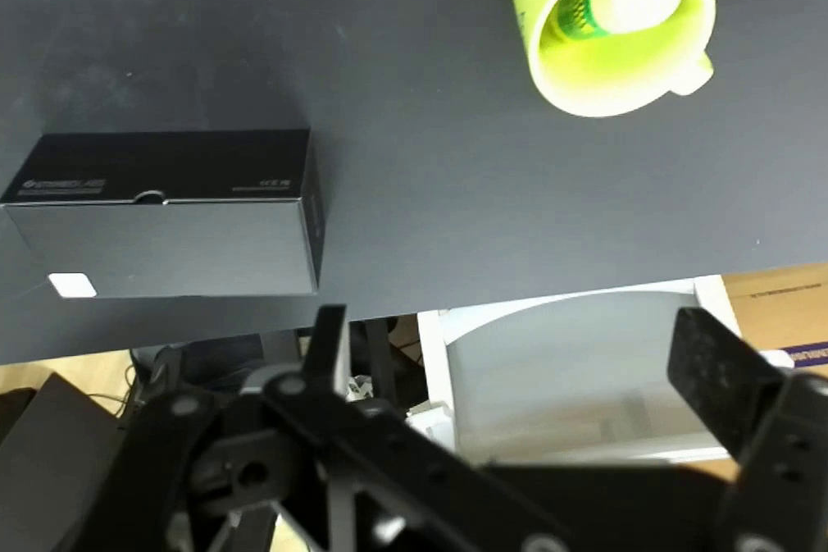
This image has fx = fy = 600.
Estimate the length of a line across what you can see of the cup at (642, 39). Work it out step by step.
True size ≈ 9.2 cm
Edge pixels: (522, 39), (709, 39)
Size in the image = 709 − 522 = 187 px
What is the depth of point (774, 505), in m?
0.077
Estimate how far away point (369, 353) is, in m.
1.173
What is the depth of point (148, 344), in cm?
65.6
